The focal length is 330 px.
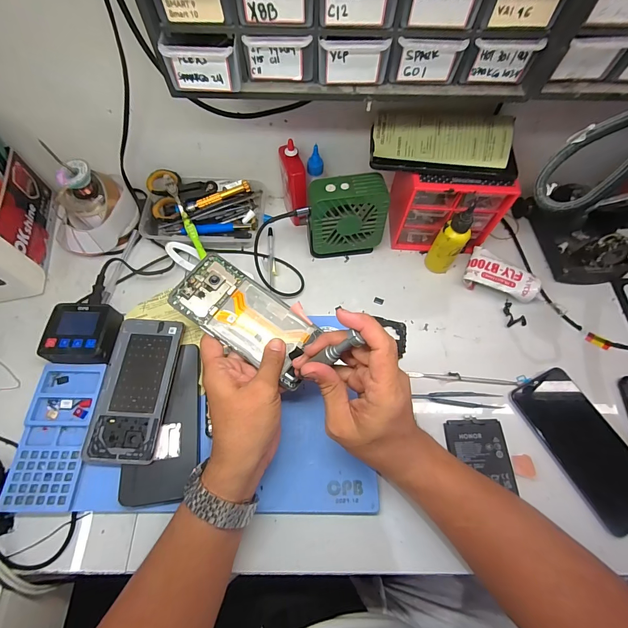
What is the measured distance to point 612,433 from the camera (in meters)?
0.366

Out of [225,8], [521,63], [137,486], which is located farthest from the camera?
[137,486]

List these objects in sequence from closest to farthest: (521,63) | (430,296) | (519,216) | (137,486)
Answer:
(521,63) → (137,486) → (430,296) → (519,216)

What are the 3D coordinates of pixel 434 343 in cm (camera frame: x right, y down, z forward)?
(15.6, 3.9, 42.5)

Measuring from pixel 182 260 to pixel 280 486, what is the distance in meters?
0.313

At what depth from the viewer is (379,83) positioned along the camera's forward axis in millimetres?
259

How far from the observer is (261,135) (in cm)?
43.3

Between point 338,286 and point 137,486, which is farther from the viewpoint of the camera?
point 338,286

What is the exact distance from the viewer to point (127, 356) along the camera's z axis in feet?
1.256

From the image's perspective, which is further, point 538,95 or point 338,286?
point 338,286

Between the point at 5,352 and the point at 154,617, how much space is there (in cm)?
35.7

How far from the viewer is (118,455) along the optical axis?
33.8 centimetres

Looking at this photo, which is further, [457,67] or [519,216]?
[519,216]

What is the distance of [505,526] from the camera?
28.0 centimetres

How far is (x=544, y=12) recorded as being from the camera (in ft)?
0.727

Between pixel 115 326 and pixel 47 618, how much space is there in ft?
1.074

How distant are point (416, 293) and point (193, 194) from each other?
35.3 centimetres

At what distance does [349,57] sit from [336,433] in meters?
0.295

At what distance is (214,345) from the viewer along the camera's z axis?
1.086ft

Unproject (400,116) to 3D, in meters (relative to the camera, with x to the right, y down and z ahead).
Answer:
(0.103, -0.234, 0.389)

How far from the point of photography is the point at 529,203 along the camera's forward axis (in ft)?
1.636

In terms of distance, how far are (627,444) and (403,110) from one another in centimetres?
46.2

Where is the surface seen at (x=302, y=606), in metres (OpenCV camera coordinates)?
(-0.013, 0.331, 0.370)
